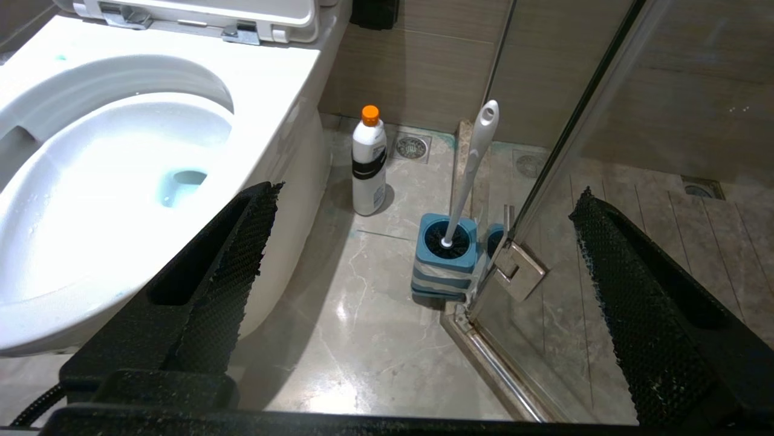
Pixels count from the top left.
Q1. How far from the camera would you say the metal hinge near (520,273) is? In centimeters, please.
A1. I'd estimate 48.2 cm.

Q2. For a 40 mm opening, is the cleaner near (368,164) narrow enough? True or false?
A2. false

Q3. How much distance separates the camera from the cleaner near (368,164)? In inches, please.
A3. Roughly 30.1 in.

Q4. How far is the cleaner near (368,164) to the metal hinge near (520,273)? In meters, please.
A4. I'd say 0.389 m.

